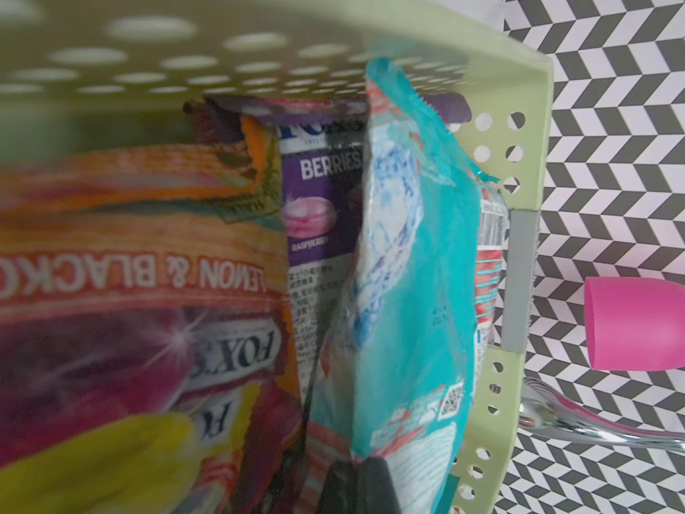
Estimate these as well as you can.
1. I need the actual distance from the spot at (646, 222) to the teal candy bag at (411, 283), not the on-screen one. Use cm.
approx 37.9 centimeters
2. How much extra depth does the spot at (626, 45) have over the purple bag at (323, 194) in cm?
23.1 centimeters behind.
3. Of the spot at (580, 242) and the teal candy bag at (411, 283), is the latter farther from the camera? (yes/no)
No.
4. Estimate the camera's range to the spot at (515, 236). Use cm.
The depth is 19.4 centimeters.
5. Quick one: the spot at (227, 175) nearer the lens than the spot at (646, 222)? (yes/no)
Yes.
